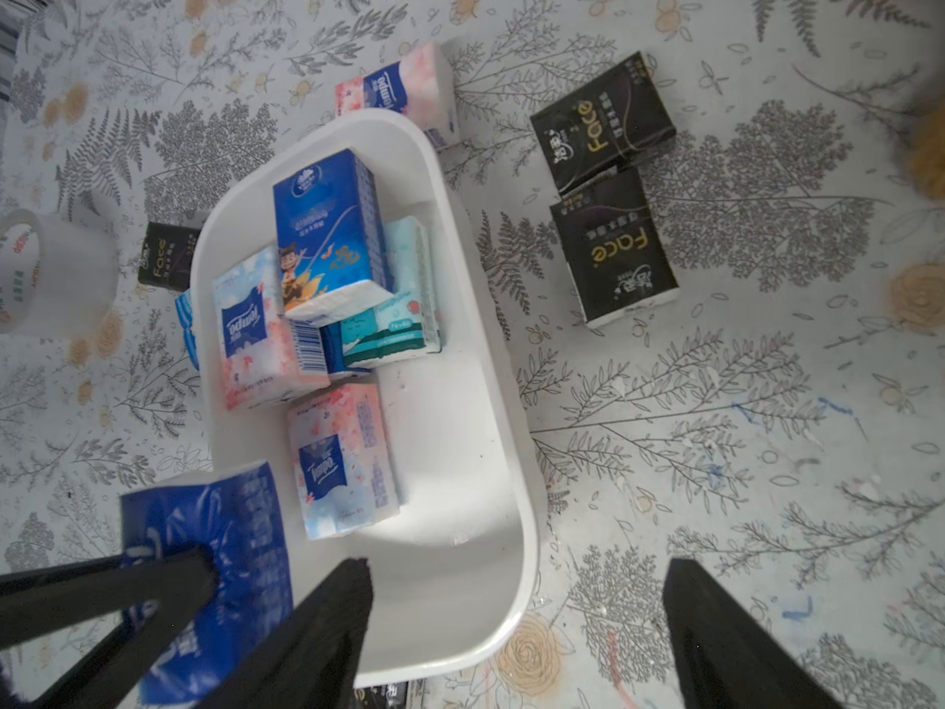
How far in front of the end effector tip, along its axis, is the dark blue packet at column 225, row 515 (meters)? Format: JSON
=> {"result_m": 0.041}
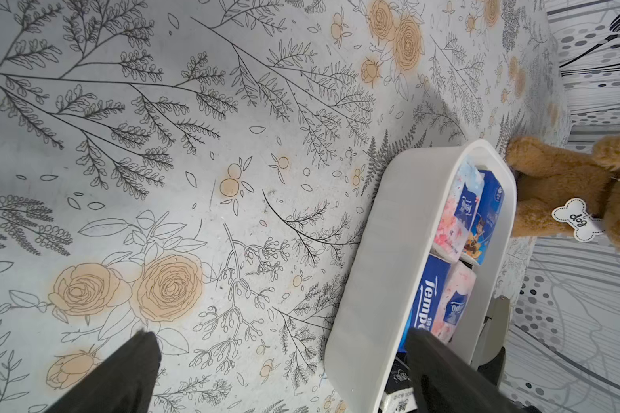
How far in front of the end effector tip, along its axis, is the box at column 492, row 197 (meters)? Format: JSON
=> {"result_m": 0.155}
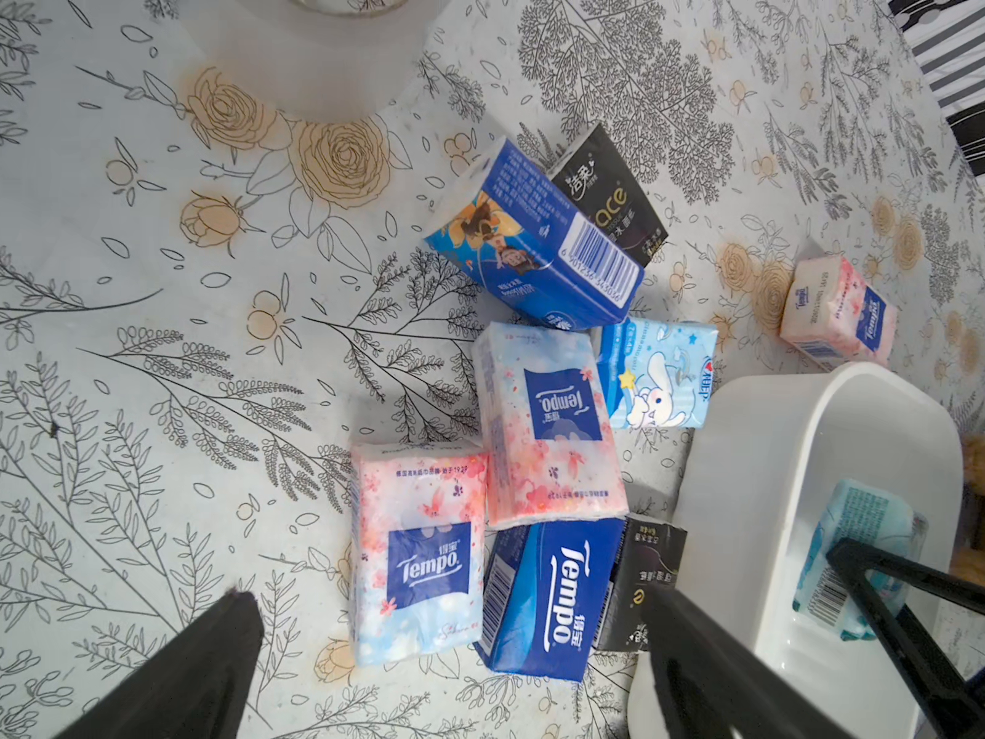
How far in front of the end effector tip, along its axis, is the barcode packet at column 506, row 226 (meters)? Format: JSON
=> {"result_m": 0.085}
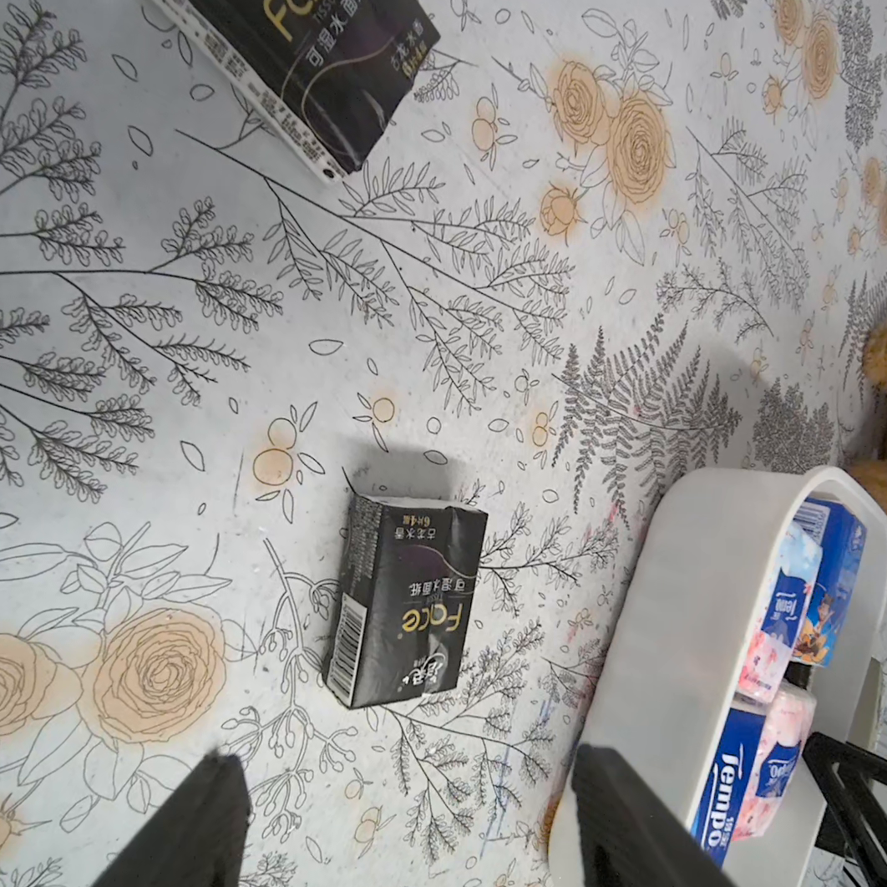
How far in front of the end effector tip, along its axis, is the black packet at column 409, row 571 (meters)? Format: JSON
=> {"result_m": 0.083}
